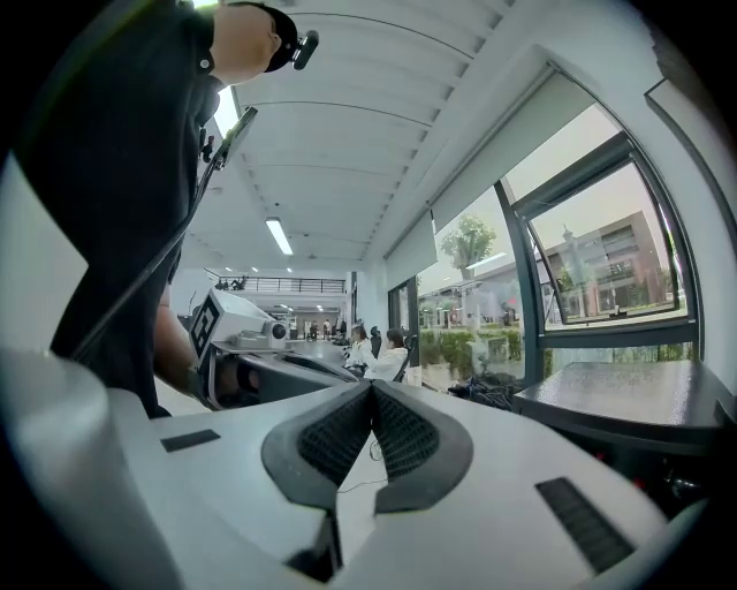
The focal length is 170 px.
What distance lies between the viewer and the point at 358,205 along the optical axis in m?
2.271

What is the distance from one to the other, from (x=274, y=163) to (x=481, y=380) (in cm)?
282.1

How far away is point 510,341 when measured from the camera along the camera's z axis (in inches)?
40.08

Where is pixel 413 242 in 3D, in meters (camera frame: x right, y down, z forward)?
(0.555, -0.695, 2.219)

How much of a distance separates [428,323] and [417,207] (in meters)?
1.403

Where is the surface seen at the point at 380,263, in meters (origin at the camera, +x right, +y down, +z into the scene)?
(0.165, -0.619, 3.358)

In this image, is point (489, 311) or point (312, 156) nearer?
point (489, 311)

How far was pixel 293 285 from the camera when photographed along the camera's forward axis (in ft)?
14.095

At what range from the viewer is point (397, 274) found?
2721 mm

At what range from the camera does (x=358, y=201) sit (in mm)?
2184

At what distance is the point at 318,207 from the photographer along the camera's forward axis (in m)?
2.260

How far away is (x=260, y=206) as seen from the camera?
192.2cm

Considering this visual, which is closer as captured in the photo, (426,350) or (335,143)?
(335,143)

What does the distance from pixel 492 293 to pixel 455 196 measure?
927mm

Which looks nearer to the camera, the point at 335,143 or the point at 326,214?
the point at 335,143

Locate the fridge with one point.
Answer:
(628,403)

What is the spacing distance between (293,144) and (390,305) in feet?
8.951

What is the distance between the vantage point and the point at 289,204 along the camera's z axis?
2.107m
